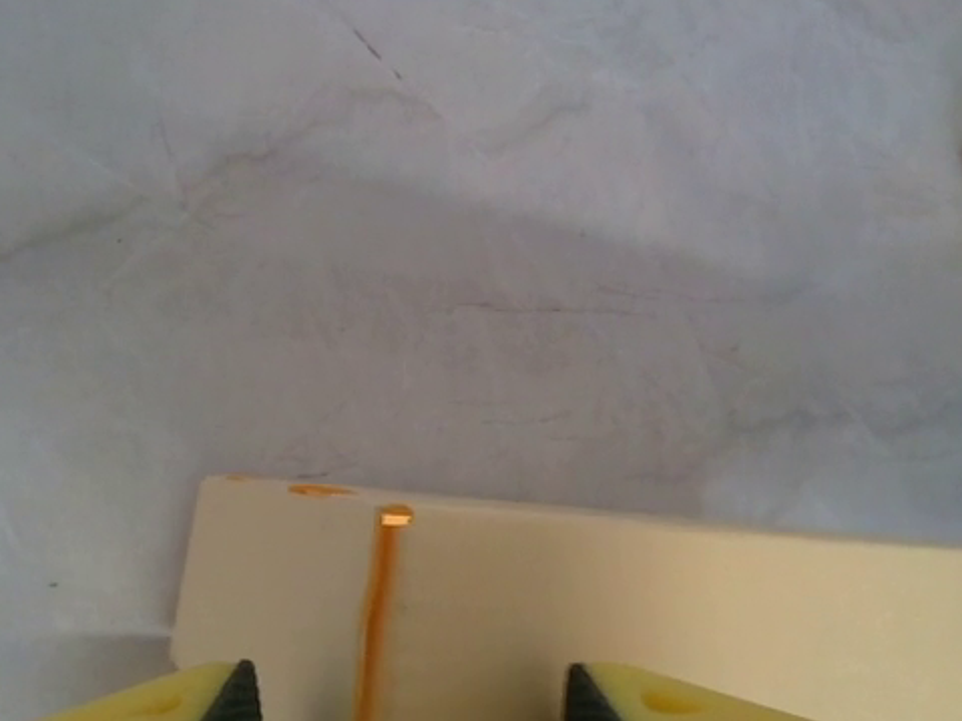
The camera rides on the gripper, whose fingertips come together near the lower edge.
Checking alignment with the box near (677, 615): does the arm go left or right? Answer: right
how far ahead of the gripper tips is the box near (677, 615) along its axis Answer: roughly 1.7 cm
